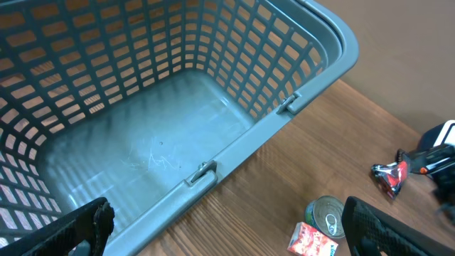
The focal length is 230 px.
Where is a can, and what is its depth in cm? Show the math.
Position in the image: (324, 209)
Edges: (324, 195), (325, 234)
Span in pixels = sqrt((325 - 324)**2 + (234 - 195)**2) = 39 px
Physical span ~ 6.8 cm
Distance from the camera = focal length * physical span / span in pixels = 230 * 6.8 / 39 = 40.1 cm
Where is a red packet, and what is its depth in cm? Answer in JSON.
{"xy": [310, 244], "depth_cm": 38.9}
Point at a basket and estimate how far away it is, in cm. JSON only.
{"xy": [153, 85], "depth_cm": 47.5}
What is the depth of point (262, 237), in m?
0.41
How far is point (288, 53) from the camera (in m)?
0.35
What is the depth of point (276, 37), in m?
0.35
